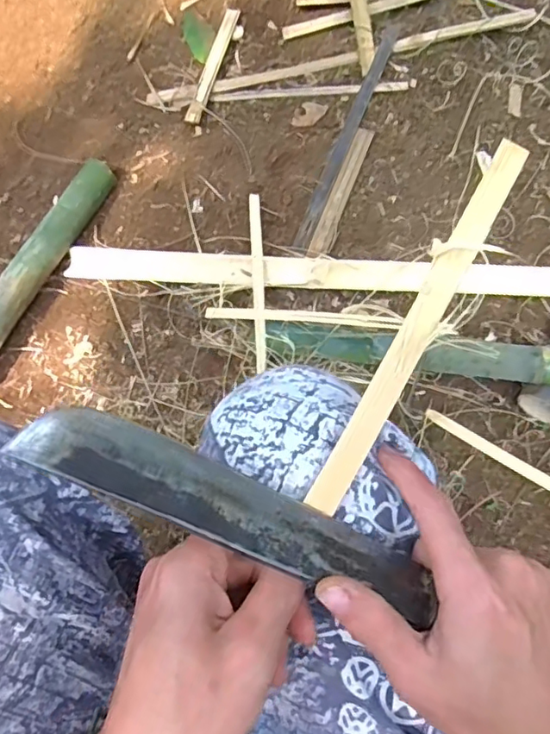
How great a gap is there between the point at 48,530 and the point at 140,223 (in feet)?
2.18

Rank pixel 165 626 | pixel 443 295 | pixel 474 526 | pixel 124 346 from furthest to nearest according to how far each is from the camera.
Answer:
pixel 124 346
pixel 474 526
pixel 443 295
pixel 165 626

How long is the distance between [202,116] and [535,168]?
0.55m

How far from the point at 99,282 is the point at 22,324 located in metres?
0.13

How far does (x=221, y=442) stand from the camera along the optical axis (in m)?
0.32

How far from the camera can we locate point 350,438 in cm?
29.9

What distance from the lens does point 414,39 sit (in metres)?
0.93

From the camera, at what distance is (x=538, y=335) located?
80.6cm

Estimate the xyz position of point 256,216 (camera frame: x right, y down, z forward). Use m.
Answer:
(-0.029, -0.233, 0.873)

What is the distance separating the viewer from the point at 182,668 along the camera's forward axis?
0.24 meters

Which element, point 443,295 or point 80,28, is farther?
point 80,28

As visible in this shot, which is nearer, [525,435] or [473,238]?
[473,238]

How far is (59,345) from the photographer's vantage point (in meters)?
0.84

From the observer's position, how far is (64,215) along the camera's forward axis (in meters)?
0.84

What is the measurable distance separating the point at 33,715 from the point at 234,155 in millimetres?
815

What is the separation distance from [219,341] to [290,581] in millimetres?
575

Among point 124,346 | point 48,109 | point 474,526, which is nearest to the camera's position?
point 474,526

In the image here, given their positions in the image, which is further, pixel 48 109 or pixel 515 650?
pixel 48 109

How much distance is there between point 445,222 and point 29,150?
0.72m

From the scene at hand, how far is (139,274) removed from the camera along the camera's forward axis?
87.9cm

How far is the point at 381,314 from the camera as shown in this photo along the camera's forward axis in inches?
31.37

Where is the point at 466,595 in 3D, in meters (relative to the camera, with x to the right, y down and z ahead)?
(0.087, 0.103, 0.261)

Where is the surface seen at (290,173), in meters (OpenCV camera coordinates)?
(0.024, -0.311, 0.904)
